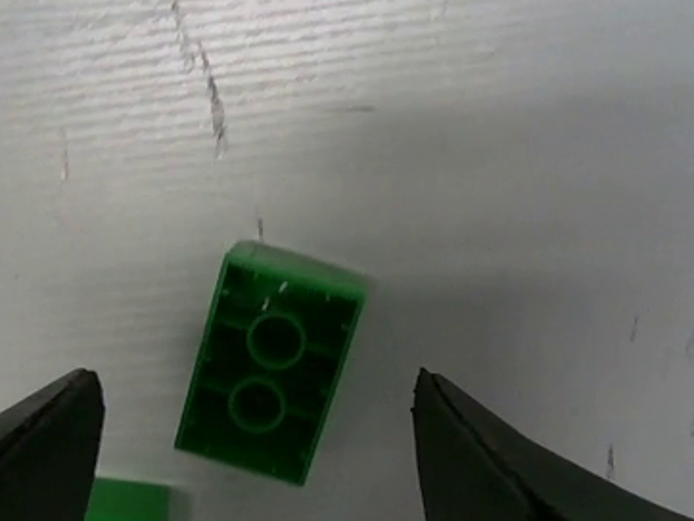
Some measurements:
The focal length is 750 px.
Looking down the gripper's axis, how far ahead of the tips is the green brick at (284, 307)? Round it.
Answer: That'd be 2 cm.
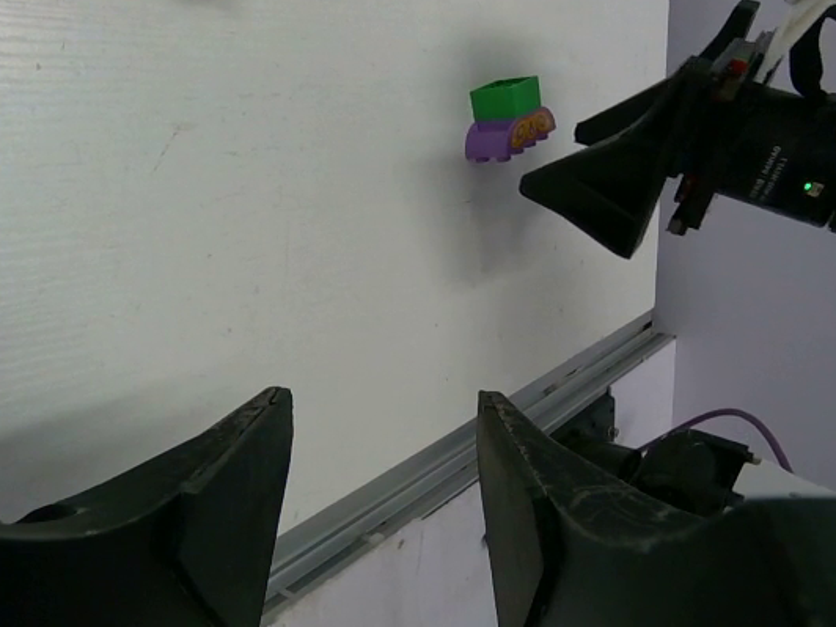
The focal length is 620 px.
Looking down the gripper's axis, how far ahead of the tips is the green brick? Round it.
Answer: That'd be 27 cm.
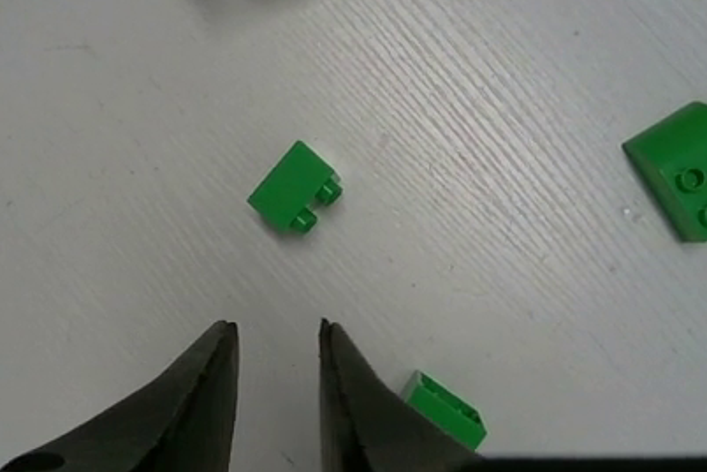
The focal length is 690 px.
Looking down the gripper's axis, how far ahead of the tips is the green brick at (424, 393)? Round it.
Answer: That'd be 5 cm.
